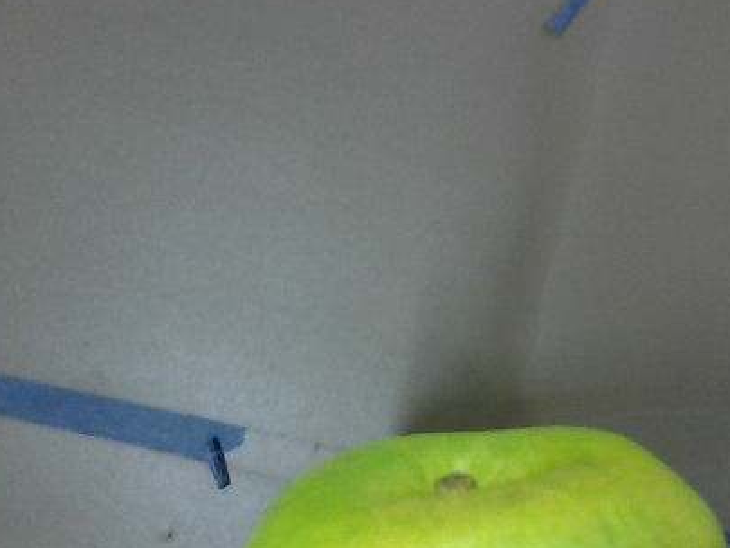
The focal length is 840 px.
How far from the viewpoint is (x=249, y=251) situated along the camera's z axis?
0.186 meters

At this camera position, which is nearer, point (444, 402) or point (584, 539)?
point (584, 539)

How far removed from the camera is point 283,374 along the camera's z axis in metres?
0.186

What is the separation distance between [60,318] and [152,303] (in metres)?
0.022

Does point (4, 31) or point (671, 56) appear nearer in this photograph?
point (671, 56)

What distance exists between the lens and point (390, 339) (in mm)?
182

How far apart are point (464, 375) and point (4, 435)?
10.9cm

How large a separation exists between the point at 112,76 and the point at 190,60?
1.8 cm

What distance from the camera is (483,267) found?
17.7 centimetres

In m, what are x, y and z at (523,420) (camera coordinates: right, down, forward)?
(0.034, 0.032, 0.177)

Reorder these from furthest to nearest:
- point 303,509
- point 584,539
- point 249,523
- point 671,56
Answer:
point 249,523 → point 671,56 → point 303,509 → point 584,539

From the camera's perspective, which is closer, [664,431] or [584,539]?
[584,539]

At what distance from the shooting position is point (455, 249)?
0.178 meters

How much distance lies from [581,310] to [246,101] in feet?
0.276

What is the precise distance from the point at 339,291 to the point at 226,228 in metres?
0.029

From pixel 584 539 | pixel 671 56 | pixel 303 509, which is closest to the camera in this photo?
pixel 584 539

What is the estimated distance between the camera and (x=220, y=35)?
0.603ft

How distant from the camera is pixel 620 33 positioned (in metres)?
0.169

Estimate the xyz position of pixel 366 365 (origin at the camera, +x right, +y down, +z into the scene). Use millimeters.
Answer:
(0, 20, 183)

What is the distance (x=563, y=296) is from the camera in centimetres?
17.4

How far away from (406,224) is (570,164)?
0.119 feet

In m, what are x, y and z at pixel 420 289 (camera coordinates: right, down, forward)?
(0.012, 0.003, 0.180)

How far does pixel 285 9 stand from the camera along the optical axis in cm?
18.1
